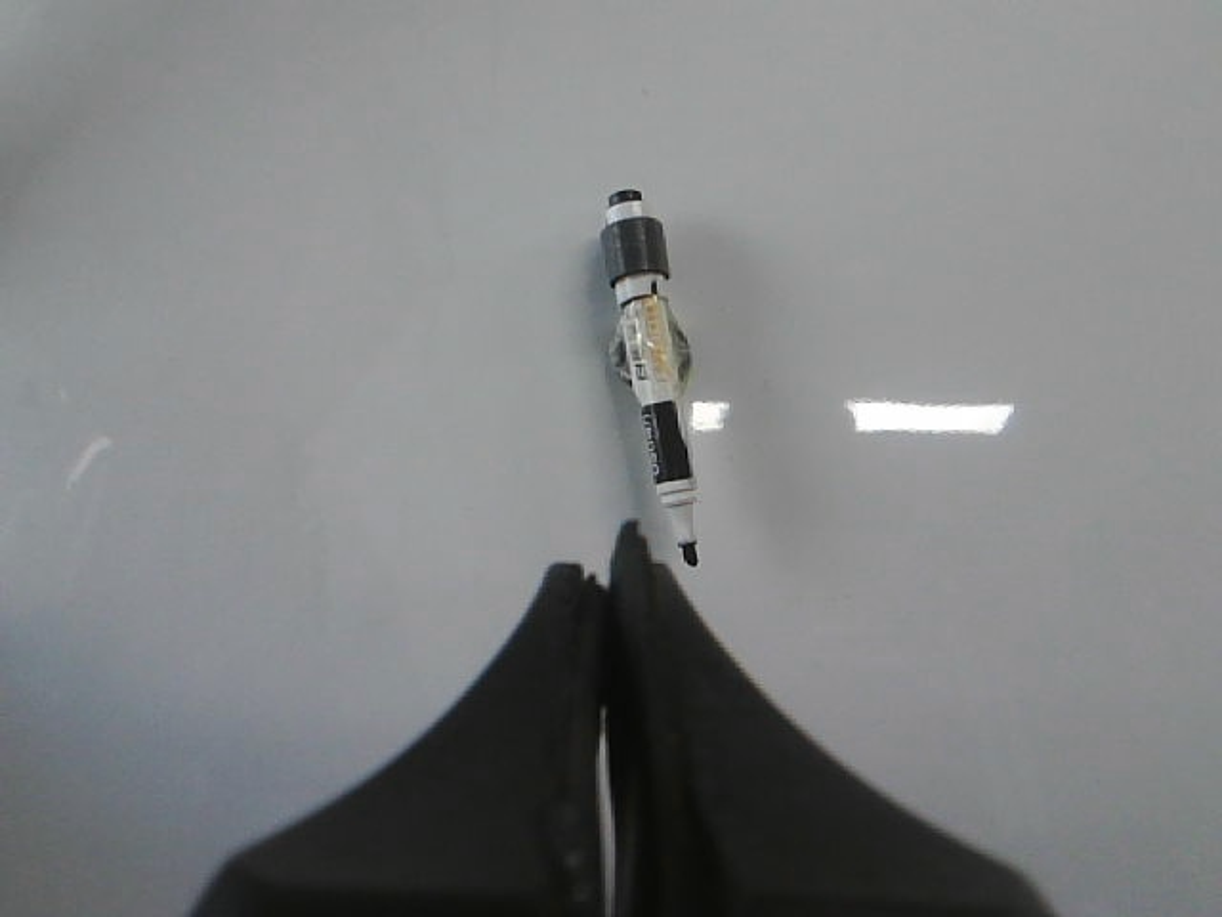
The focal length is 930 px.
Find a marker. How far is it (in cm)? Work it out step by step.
Location: (652, 362)
Edges: (629, 189), (680, 548)
Span in the image = sqrt((680 - 629)^2 + (548 - 189)^2) = 363 px
Physical span ≈ 13.5 cm
Distance from the camera = focal length * physical span / span in the image = 930 * 13.5 / 363 = 34.6 cm
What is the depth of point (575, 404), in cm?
36.3
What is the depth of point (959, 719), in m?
0.355
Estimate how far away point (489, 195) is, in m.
0.369
